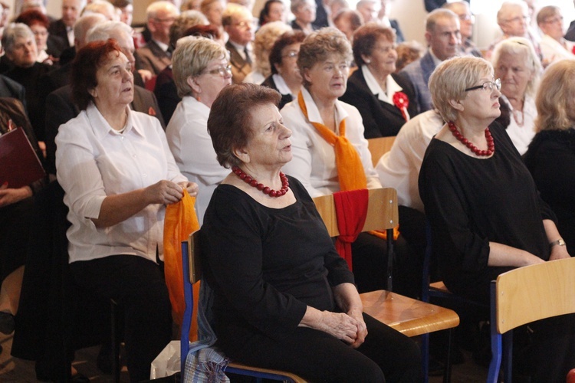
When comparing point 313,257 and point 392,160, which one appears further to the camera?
point 392,160

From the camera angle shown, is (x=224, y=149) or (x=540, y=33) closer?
(x=224, y=149)

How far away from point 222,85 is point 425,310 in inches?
55.5

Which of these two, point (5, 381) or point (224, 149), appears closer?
point (224, 149)

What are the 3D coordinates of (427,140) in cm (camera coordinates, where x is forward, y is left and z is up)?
(333, -63, 23)

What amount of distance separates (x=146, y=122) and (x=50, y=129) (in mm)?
473

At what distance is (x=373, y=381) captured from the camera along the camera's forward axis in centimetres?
203

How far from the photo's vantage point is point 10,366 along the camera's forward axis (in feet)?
10.8

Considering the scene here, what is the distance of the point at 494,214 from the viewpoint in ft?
8.93

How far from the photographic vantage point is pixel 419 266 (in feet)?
11.1

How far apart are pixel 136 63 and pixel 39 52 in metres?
0.94

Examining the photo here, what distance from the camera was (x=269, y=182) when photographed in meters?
2.27

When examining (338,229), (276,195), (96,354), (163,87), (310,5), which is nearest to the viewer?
(276,195)

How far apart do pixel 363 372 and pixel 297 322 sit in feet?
0.74

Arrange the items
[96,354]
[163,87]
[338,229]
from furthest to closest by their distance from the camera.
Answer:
1. [163,87]
2. [96,354]
3. [338,229]

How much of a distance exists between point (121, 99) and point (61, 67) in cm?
149

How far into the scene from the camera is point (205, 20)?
16.7ft

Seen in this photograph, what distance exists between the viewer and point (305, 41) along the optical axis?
11.7 feet

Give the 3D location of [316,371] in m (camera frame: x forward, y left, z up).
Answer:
(2.03, -0.08, -0.49)

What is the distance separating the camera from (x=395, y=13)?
10.4 metres

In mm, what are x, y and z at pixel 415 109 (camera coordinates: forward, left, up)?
(5027, -867, 560)

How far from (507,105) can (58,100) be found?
7.42 feet

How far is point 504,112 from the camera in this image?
3791 millimetres
